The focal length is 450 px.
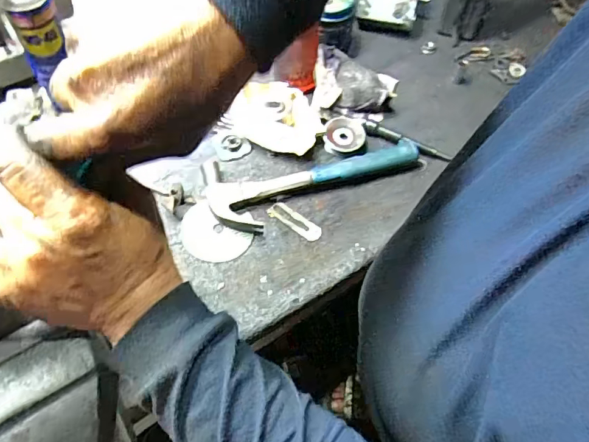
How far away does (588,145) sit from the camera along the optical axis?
224mm

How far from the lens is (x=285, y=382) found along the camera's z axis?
29.5 centimetres

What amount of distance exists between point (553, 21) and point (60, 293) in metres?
1.028

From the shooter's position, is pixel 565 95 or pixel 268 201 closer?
pixel 565 95

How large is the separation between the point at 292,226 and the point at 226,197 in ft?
0.346

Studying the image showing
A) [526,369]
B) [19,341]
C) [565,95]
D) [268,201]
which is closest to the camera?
[526,369]

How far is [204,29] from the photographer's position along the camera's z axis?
0.751ft

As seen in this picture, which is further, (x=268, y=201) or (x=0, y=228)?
(x=268, y=201)

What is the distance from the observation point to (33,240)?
0.795ft

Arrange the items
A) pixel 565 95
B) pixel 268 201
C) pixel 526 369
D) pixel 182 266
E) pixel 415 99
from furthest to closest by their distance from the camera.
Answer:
pixel 415 99 → pixel 268 201 → pixel 182 266 → pixel 565 95 → pixel 526 369

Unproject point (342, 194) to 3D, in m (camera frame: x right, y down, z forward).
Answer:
(0.074, -0.041, 0.699)

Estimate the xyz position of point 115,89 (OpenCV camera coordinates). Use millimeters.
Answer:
(-88, -64, 222)

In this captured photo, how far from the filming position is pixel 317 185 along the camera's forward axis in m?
0.691

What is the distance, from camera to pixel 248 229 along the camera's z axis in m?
0.645

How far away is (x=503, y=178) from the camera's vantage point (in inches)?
10.82

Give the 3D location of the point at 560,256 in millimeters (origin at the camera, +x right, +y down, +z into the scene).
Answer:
(131, 18, 222)

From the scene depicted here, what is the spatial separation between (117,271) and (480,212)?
0.227 metres

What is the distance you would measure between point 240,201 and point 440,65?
18.48 inches

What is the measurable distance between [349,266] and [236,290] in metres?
0.160

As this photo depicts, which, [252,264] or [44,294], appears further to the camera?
[252,264]

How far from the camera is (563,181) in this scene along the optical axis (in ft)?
0.760

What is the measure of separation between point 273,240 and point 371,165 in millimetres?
195

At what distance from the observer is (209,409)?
0.272m
